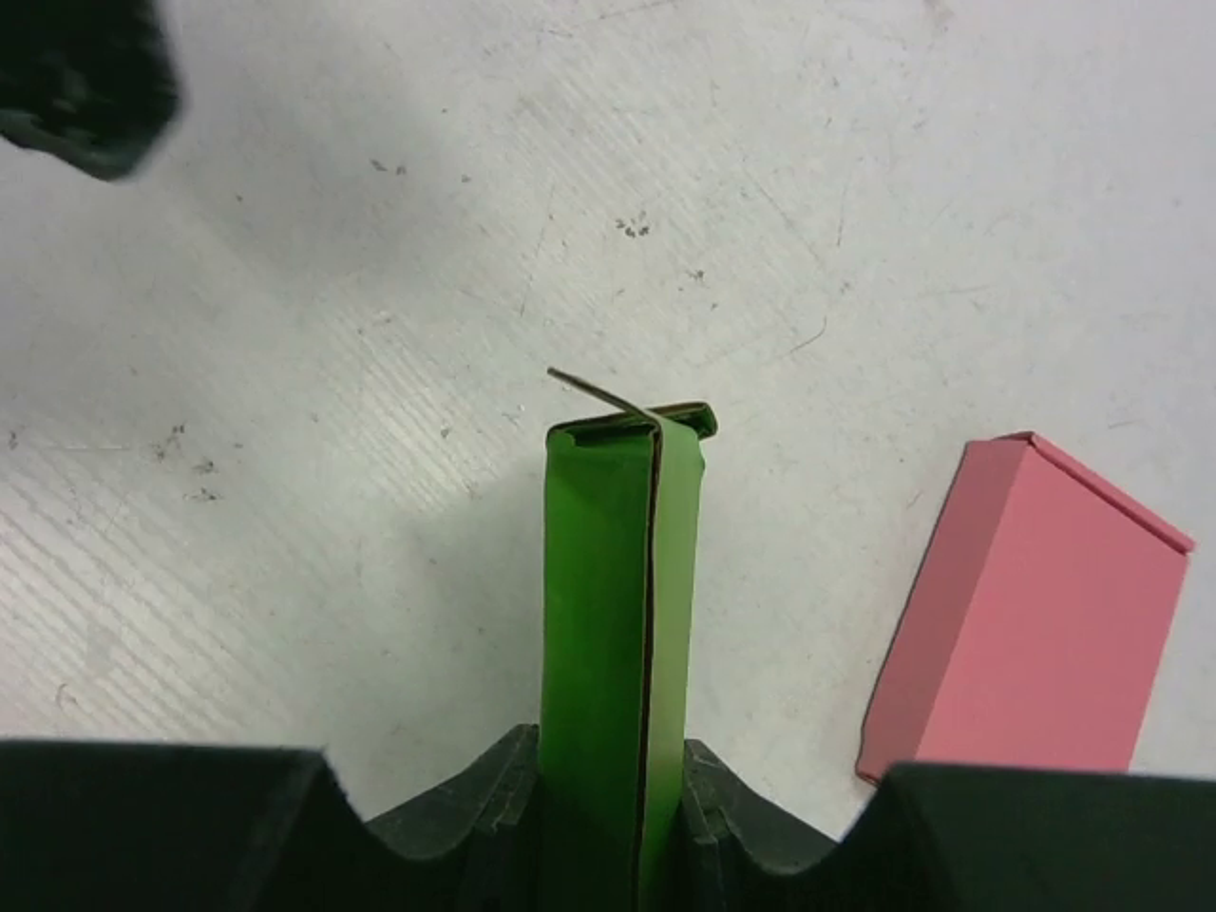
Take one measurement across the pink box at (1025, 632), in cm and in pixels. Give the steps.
Physical size ~ 8.5 cm
Edges: (912, 594), (1153, 675)
Size in pixels = sqrt((1153 - 912)**2 + (675 - 594)**2) = 254 px
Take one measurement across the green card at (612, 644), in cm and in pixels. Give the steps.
Physical size ~ 2.1 cm
Edges: (544, 640), (688, 649)
Size in pixels = sqrt((688 - 544)**2 + (649 - 640)**2) = 144 px
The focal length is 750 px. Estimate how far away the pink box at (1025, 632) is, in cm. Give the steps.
Distance = focal length * physical size / size in pixels = 750 * 8.5 / 254 = 25.1 cm
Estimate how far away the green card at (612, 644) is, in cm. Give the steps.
Distance = focal length * physical size / size in pixels = 750 * 2.1 / 144 = 10.9 cm
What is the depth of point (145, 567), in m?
0.191
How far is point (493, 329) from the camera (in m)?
0.225
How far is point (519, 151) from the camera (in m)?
0.235
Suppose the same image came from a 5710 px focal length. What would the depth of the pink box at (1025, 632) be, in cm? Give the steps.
Distance = focal length * physical size / size in pixels = 5710 * 8.5 / 254 = 191.1 cm
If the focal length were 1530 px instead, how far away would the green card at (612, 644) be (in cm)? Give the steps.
Distance = focal length * physical size / size in pixels = 1530 * 2.1 / 144 = 22.3 cm
